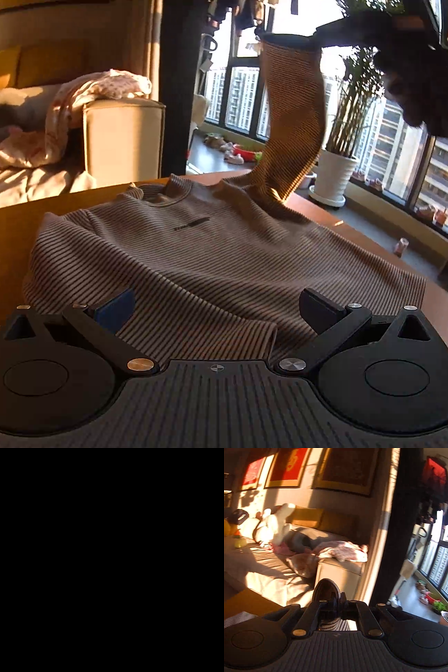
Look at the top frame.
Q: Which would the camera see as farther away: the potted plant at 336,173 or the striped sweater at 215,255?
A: The potted plant
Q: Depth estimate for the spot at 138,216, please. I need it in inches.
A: ~12.1 inches
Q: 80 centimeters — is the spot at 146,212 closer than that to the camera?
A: Yes
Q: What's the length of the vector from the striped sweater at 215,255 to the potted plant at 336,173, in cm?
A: ~177.2 centimeters
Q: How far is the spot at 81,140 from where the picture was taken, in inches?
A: ~27.1 inches
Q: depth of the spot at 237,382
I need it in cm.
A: ~5.4 centimeters
